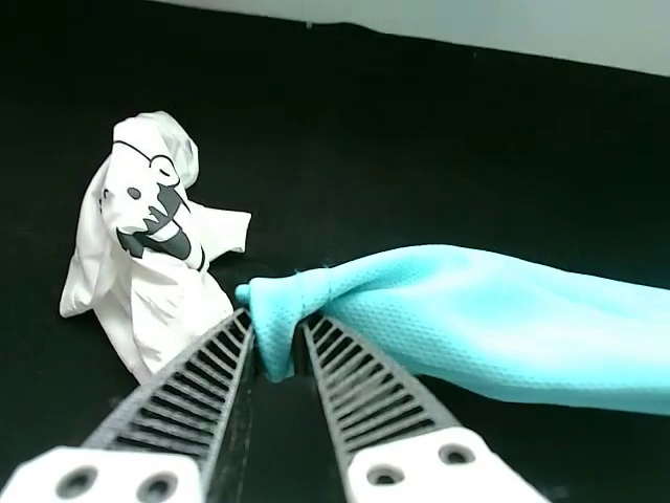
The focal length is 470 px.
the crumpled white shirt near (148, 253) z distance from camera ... 32.0 centimeters
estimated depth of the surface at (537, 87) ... 44.3 centimeters
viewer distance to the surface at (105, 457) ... 7.3 centimeters
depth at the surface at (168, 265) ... 32.5 centimeters
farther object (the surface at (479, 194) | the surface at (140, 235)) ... the surface at (479, 194)
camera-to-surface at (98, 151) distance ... 42.1 centimeters
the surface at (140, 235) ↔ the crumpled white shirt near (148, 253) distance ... 1.4 centimeters
